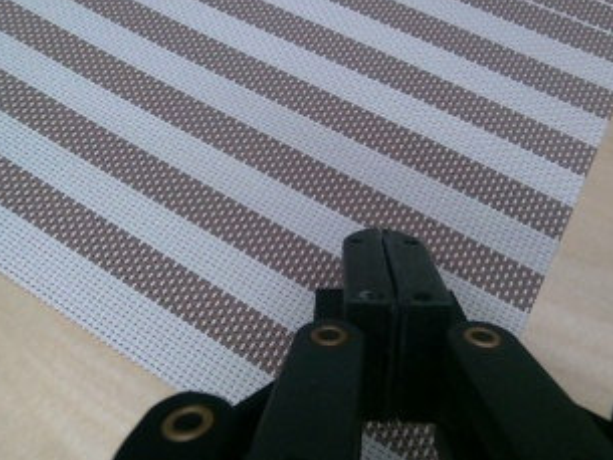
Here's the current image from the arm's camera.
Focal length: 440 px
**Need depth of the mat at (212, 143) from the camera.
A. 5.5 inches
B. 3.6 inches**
A

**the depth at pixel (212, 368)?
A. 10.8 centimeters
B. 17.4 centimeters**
A

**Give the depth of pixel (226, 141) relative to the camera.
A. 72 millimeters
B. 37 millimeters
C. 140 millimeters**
C

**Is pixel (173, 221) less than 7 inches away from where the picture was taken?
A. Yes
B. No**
A

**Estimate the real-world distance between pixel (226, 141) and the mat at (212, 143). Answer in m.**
0.004 meters

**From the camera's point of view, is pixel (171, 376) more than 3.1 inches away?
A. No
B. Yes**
B

